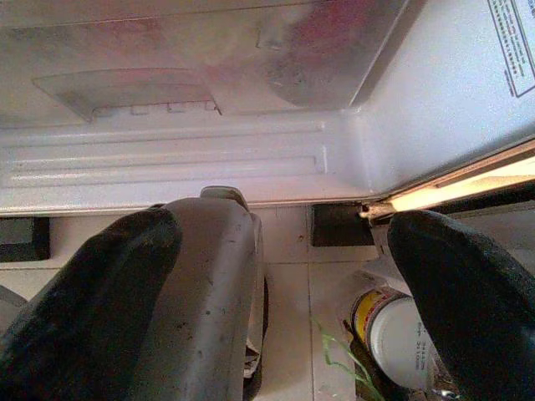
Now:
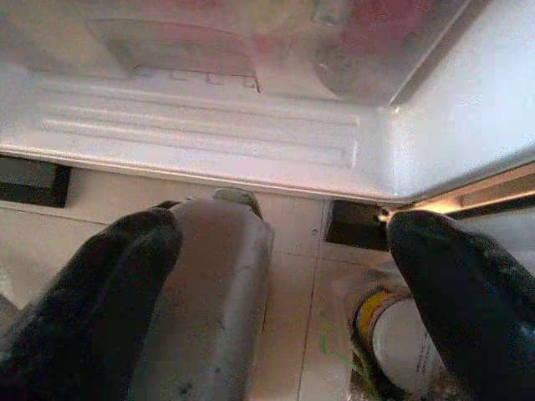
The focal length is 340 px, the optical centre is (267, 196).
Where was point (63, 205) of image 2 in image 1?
[47, 257]
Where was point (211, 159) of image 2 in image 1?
[186, 188]
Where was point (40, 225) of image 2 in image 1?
[29, 278]
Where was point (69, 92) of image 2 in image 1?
[32, 145]
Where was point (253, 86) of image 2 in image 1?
[215, 109]
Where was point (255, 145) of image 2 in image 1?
[227, 168]
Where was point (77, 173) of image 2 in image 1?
[56, 222]
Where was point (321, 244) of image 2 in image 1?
[309, 249]
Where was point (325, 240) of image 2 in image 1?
[312, 244]
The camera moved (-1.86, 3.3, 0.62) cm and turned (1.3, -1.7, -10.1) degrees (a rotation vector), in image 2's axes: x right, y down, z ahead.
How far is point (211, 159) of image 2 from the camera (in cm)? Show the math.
In image 1: (186, 188)
Lens distortion: small
Without the rotation = (186, 188) rotated by (-1.3, 1.7, 10.1) degrees = (199, 183)
Shift in y = 183 − 159 = 24 px
Pixels from centre = 183 − 196 = -13 px
Depth = (focal length × move down − pixels from centre × move ahead) ÷ shift = (340 × 3.3 − (-13) × 0.62) ÷ 24 = (1122 − (-8.06)) ÷ 24 = 1130.06 ÷ 24 = 47.1 cm
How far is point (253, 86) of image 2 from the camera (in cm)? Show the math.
In image 1: (215, 109)
Lens distortion: small
Without the rotation = (215, 109) rotated by (-1.3, 1.7, 10.1) degrees = (241, 111)
Shift in y = 111 − 86 = 25 px
Pixels from centre = 111 − 196 = -85 px
Depth = (focal length × move down − pixels from centre × move ahead) ÷ shift = (340 × 3.3 − (-85) × 0.62) ÷ 25 = (1122 − (-52.7)) ÷ 25 = 1174.7 ÷ 25 = 47.0 cm
